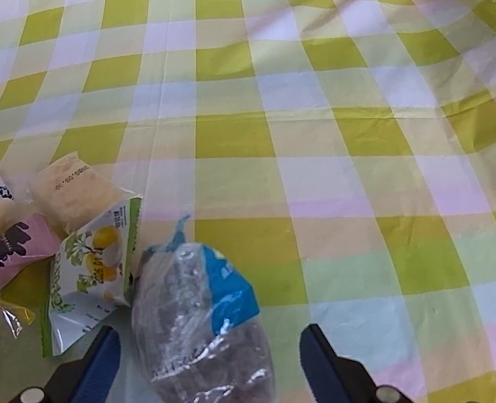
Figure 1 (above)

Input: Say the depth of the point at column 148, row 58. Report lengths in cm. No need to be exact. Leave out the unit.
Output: 31
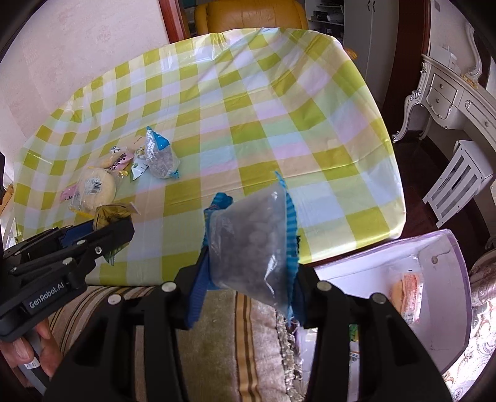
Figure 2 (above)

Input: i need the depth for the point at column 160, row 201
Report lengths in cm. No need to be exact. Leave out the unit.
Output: 25
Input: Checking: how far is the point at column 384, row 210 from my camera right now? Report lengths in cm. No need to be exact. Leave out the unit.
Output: 20
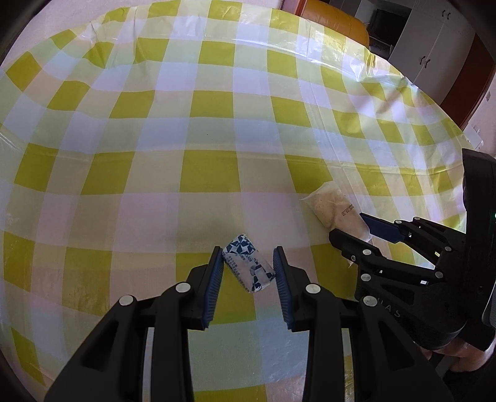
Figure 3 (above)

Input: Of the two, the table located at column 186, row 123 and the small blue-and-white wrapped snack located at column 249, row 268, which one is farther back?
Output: table
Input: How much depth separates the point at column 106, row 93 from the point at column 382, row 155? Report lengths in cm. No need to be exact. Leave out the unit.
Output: 8
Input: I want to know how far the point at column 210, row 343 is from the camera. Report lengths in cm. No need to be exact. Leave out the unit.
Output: 11
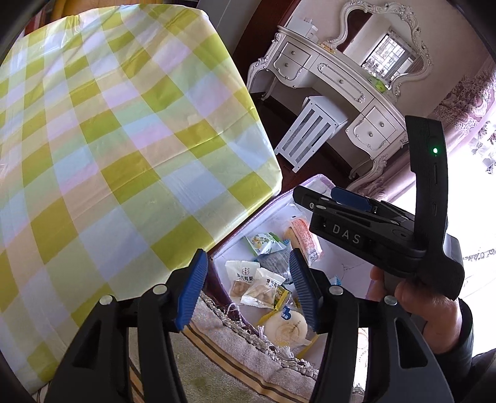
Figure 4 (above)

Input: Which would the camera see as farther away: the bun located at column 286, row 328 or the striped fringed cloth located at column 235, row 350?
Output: bun
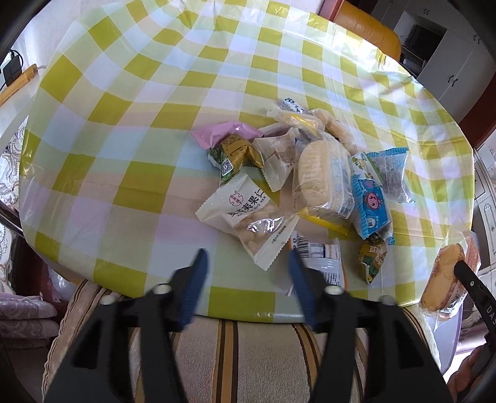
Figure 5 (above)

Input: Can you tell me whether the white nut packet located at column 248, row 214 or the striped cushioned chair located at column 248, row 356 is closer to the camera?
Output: striped cushioned chair
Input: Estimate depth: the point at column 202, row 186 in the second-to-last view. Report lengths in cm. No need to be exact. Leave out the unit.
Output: 22
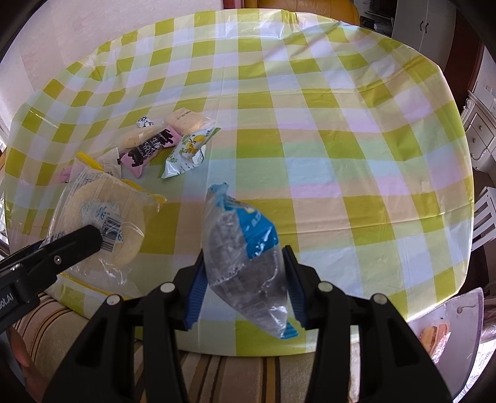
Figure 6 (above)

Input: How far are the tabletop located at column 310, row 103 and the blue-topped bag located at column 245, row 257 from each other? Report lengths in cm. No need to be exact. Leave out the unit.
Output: 28
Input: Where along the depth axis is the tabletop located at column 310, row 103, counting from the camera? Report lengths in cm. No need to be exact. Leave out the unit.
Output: 27
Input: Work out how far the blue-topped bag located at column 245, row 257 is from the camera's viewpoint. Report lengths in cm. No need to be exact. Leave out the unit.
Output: 8
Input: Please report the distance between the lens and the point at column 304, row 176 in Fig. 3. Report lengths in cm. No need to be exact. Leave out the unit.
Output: 20
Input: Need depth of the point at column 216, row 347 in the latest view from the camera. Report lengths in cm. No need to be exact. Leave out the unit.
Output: 12
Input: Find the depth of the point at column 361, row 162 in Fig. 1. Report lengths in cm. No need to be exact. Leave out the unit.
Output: 23
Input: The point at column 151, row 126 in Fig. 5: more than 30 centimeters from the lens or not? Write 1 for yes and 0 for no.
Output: 0
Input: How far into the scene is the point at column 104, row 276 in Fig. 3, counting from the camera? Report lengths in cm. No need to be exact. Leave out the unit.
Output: 11
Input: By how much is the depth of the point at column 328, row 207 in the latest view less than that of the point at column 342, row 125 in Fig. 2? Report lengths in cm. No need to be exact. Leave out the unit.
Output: 8
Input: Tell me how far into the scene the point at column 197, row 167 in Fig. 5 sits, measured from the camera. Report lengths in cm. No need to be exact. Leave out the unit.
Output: 19
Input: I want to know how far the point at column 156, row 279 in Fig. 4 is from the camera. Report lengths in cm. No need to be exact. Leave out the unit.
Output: 15
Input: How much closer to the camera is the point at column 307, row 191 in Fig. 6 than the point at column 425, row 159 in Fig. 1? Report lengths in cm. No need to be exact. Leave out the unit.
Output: 4
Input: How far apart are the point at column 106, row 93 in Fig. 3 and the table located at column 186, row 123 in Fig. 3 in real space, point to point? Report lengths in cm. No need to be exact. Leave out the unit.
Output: 15
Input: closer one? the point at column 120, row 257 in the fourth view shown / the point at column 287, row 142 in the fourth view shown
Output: point at column 120, row 257 in the fourth view shown
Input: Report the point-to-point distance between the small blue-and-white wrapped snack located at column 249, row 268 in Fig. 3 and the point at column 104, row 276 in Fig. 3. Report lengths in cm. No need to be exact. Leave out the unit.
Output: 12
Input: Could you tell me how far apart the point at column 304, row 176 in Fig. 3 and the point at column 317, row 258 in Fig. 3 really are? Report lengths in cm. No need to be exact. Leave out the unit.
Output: 9
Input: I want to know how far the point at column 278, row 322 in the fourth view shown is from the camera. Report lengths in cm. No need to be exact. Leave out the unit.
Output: 25
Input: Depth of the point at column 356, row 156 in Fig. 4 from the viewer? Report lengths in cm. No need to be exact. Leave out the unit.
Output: 152
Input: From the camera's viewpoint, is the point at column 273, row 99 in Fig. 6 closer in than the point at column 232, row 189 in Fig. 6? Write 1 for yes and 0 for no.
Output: 0
